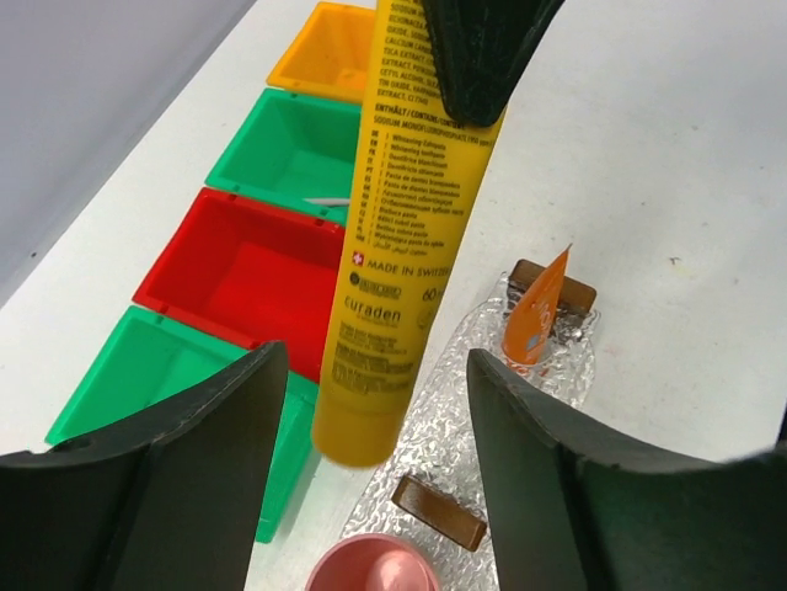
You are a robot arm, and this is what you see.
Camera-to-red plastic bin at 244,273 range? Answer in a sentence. The camera sees the red plastic bin at 244,273 at a depth of 480mm.
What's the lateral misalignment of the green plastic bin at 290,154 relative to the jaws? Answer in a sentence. The lateral move that lines the hand up with the green plastic bin at 290,154 is 108mm to the left.
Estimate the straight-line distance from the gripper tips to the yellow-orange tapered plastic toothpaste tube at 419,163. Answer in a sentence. The distance from the fingertips to the yellow-orange tapered plastic toothpaste tube is 62mm.
